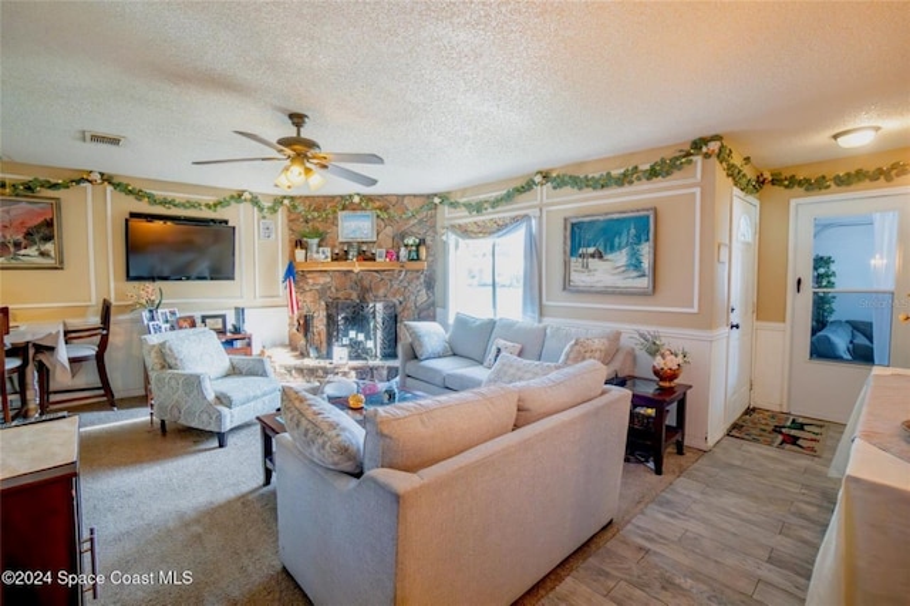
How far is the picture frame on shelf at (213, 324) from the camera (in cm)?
521.9
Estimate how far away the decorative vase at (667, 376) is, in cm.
322.9
